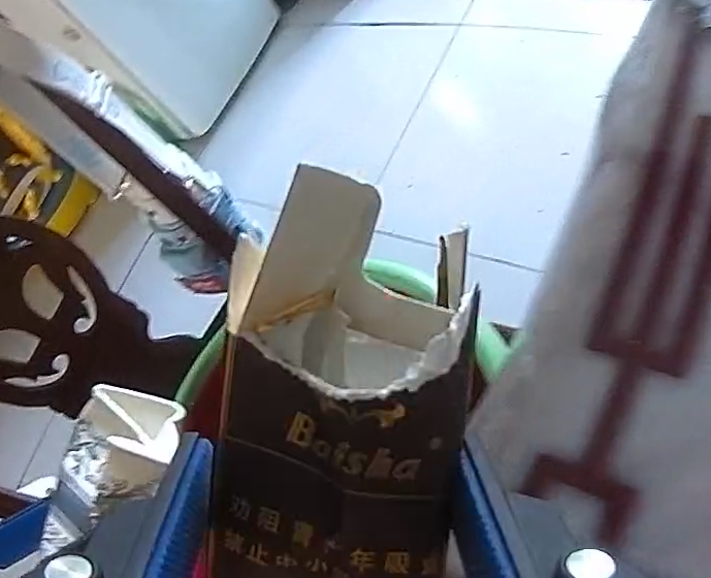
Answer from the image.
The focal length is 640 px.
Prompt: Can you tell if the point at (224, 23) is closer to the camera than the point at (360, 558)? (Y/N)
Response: N

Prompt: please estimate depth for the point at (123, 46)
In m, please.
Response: 1.40

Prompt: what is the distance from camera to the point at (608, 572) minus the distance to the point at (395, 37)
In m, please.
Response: -1.46

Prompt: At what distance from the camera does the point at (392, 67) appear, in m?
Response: 1.48

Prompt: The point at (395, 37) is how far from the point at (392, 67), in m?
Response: 0.11

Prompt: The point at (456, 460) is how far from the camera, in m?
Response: 0.11

